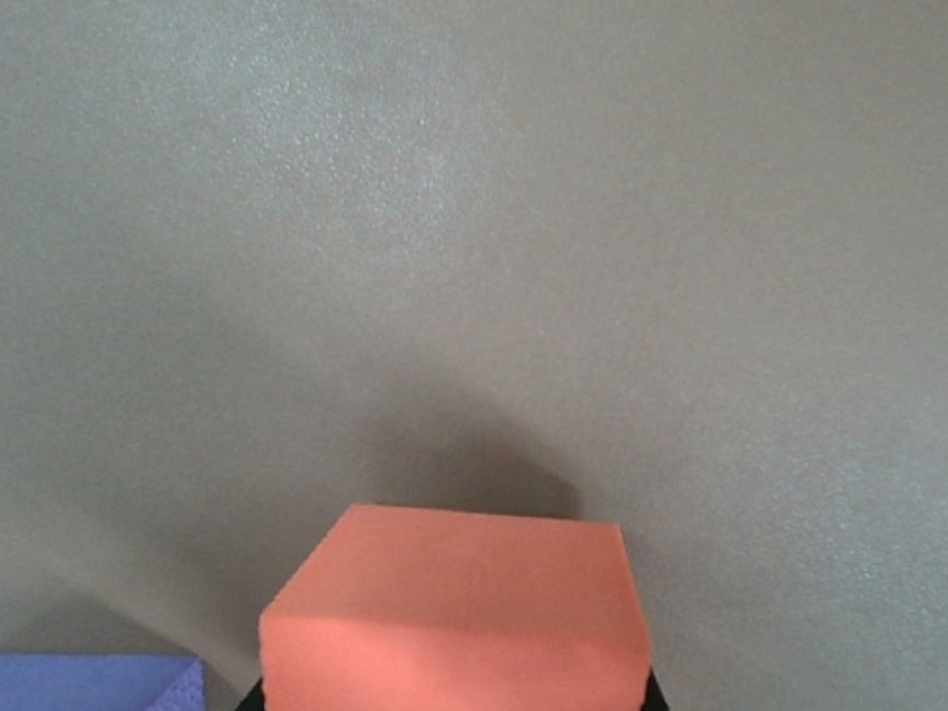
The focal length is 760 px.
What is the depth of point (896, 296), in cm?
17.9
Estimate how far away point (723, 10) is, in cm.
17.1
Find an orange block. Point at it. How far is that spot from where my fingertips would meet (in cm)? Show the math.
Where the fingertips would meet: pixel (464, 699), depth ~ 16.4 cm
Orange block: pixel (455, 657), depth ~ 11.8 cm
Forward = object depth - fingertip depth = 11.8 - 16.4 = -4.6 cm
Right of the fingertips ~ 0.2 cm
Down from the fingertips ~ -2.4 cm
Total distance = sqrt(forward**2 + right**2 + down**2) = sqrt((-4.6)**2 + 0.2**2 + (-2.4)**2) = 5.2 cm
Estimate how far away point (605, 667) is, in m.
0.118
